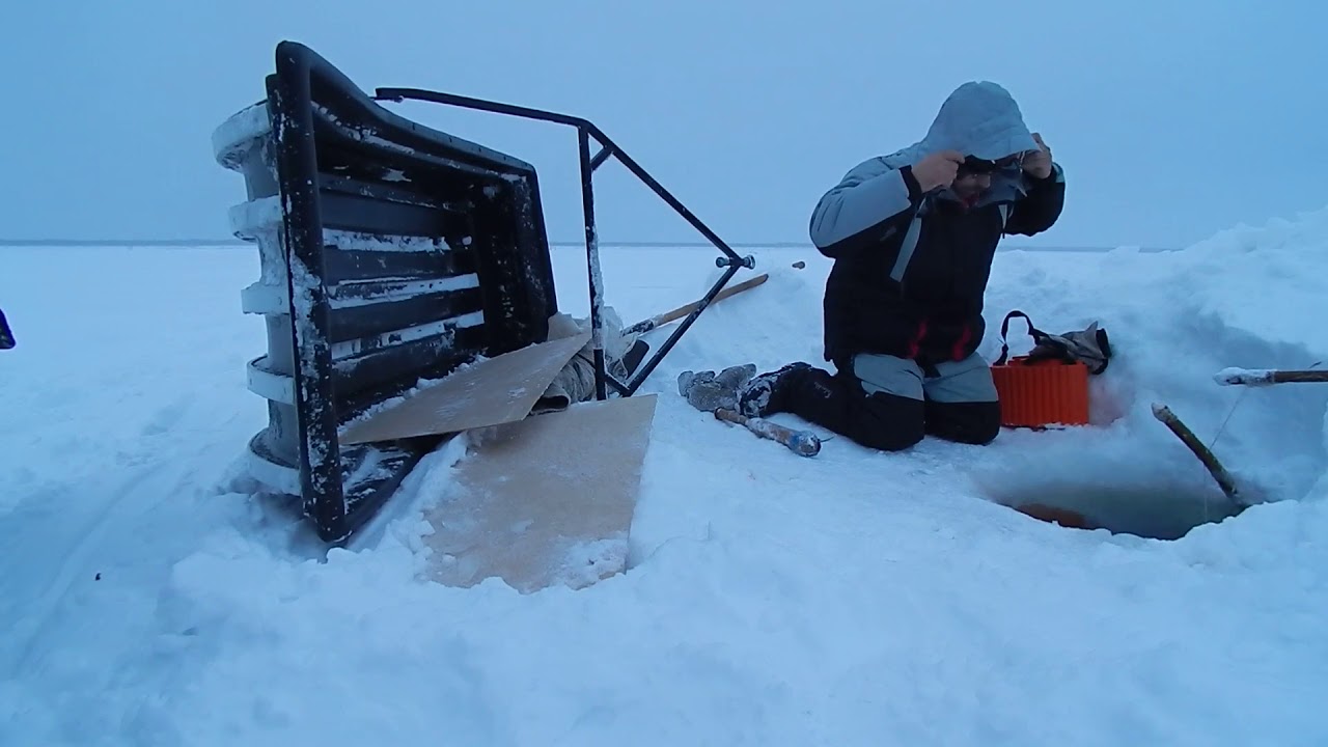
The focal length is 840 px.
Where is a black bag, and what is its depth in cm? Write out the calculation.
Pixel: (1061, 344)
Edge pixels: (1000, 336), (1110, 353)
Span in the image = √((1110 - 1000)² + (353 - 336)²) = 111 px
Actual span ≈ 35.0 cm
Depth = focal length × actual span / span in the image = 840 × 35.0 / 111 = 264.9 cm
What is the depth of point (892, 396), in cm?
250.5
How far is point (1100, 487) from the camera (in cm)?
234.9
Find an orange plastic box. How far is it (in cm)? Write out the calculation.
Pixel: (1042, 392)
Edge pixels: (996, 387), (1087, 397)
Span in the image = √((1087 - 996)² + (397 - 387)²) = 92 px
Actual span ≈ 28.6 cm
Depth = focal length × actual span / span in the image = 840 × 28.6 / 92 = 261.1 cm
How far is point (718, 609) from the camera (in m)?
1.396
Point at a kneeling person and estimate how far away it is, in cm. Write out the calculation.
Pixel: (910, 282)
Edge pixels: (825, 425), (1016, 104)
Span in the image = √((1016 - 825)² + (425 - 104)²) = 374 px
Actual span ≈ 112.7 cm
Depth = focal length × actual span / span in the image = 840 × 112.7 / 374 = 253.1 cm
